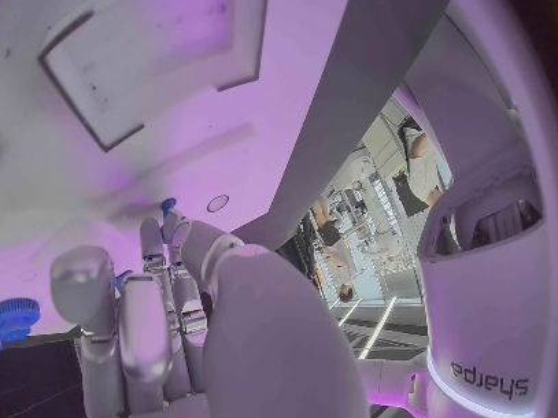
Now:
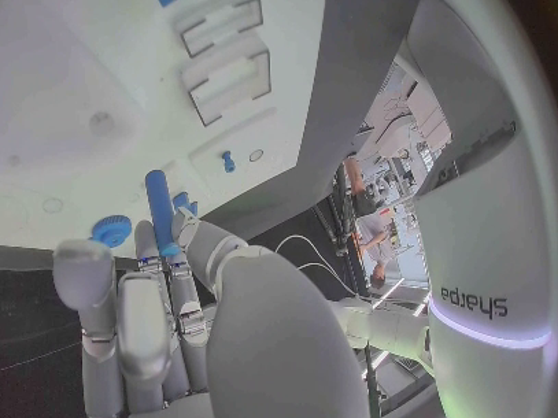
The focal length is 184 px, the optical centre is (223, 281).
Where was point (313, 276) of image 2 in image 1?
hidden
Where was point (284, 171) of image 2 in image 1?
[252, 220]
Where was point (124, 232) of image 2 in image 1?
[28, 320]
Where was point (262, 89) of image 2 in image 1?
[242, 74]
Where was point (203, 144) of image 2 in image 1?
[126, 189]
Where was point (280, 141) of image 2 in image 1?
[253, 182]
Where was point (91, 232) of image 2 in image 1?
out of view
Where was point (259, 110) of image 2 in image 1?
[228, 127]
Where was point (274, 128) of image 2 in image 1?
[248, 161]
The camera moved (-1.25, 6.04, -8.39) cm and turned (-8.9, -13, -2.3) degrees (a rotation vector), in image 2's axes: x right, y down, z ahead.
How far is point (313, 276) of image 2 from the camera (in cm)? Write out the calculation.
In image 1: hidden, so can't triangulate
Depth ~ 71.9 cm
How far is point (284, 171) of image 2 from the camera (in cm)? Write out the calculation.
In image 1: (252, 220)
Lens distortion: too large to triangulate
Depth ~ 32.6 cm
